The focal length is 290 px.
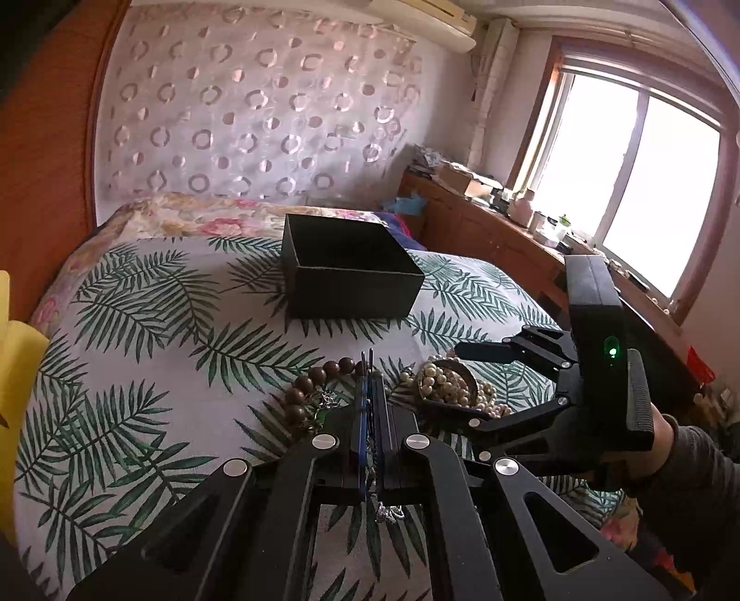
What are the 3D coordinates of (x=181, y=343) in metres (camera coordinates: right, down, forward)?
(-0.154, 0.024, 0.195)

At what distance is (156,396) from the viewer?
15.2cm

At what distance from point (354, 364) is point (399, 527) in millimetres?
129

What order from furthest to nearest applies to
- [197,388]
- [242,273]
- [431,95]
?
[431,95] → [242,273] → [197,388]

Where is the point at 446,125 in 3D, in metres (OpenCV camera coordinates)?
(0.653, -1.608, 1.976)

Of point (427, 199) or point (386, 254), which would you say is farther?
point (427, 199)

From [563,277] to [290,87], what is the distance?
201.0cm

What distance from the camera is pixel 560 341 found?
0.20 meters

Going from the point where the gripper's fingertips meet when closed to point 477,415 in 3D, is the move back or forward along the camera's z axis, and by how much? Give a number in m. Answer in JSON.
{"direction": "forward", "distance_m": 0.037}

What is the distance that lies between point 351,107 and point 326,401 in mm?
2128

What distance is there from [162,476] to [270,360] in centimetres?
12.4

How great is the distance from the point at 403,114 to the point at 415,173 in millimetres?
512

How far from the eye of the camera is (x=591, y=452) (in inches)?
4.09

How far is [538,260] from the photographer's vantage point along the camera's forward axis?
1251 mm

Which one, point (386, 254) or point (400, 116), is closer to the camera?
point (386, 254)

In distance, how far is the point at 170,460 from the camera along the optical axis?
0.12m

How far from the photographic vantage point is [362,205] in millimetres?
2199

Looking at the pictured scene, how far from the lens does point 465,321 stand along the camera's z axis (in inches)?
13.42

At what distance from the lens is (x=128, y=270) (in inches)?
9.29

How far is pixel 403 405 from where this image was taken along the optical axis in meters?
0.21

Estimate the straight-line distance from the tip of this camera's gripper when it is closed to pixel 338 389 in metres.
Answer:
0.09

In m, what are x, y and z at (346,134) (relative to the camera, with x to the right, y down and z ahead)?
(-0.170, -1.319, 1.784)

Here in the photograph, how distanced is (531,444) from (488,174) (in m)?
2.29

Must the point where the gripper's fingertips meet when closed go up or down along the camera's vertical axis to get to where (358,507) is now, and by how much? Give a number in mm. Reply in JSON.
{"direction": "down", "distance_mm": 81}

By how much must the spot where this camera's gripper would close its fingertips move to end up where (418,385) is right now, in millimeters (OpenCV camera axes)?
(38, 21, 84)

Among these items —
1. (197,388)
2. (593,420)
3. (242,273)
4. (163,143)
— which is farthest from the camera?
(163,143)

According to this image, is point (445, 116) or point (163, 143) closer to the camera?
point (163, 143)
